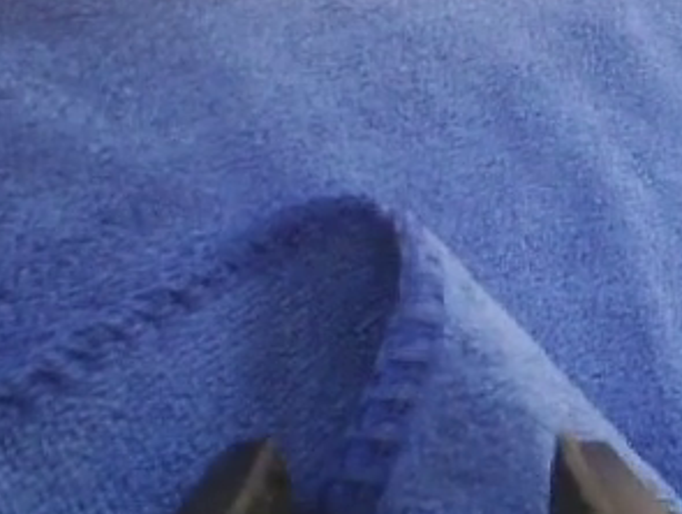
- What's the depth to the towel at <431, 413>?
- 130 millimetres
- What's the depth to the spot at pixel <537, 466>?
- 136 millimetres
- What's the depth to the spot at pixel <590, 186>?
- 181 millimetres
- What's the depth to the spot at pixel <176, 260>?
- 137 millimetres
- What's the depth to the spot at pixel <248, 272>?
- 140 millimetres
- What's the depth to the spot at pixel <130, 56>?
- 142 millimetres
